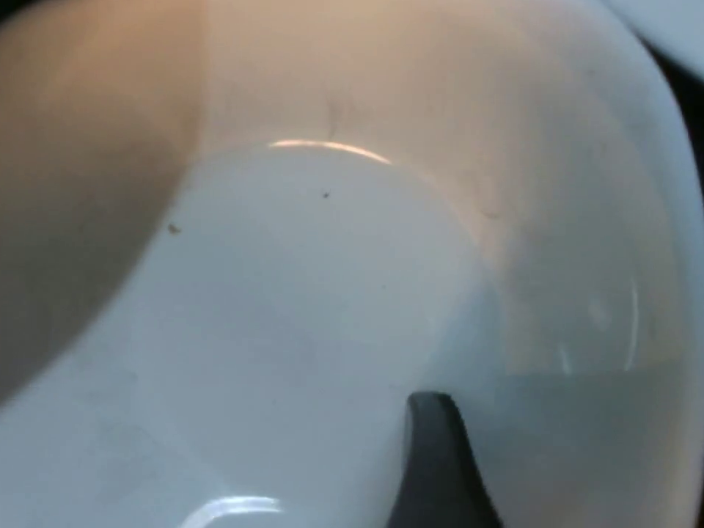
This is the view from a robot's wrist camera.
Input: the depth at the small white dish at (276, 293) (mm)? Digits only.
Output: 126
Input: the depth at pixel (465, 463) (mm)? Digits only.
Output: 91
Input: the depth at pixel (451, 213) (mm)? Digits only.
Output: 121
